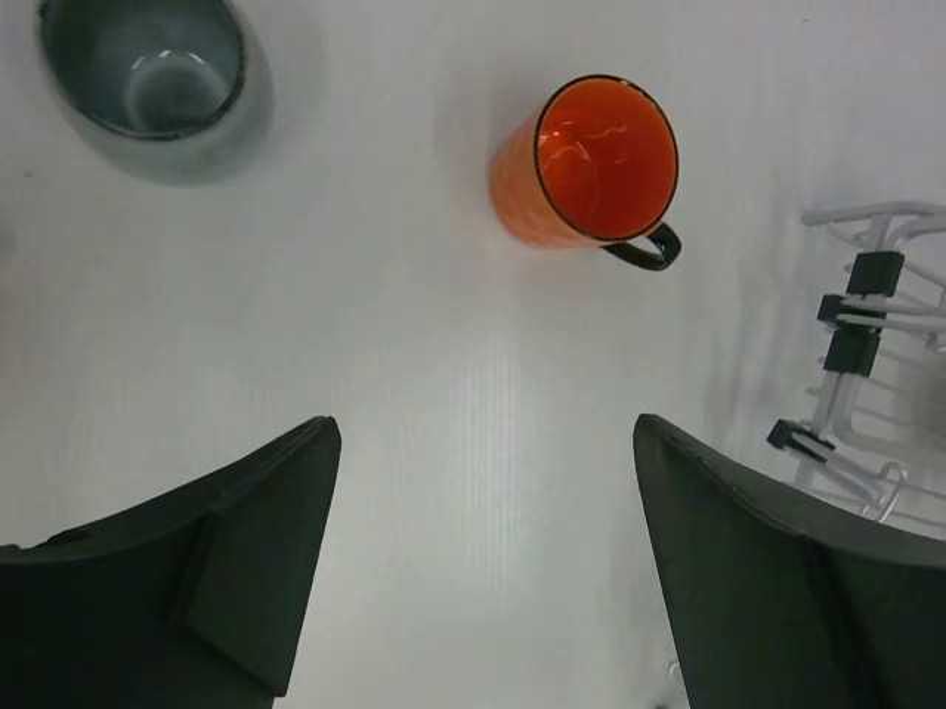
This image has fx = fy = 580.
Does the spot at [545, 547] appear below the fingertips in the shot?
Yes.
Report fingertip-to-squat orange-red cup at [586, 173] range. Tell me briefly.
Close to 0.282 m.
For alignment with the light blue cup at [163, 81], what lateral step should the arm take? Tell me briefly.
Best guess: 0.175 m to the left.
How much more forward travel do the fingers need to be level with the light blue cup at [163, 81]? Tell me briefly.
About 0.229 m, forward only.
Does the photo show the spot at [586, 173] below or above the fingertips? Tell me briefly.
In the photo, the spot at [586, 173] is above the fingertips.
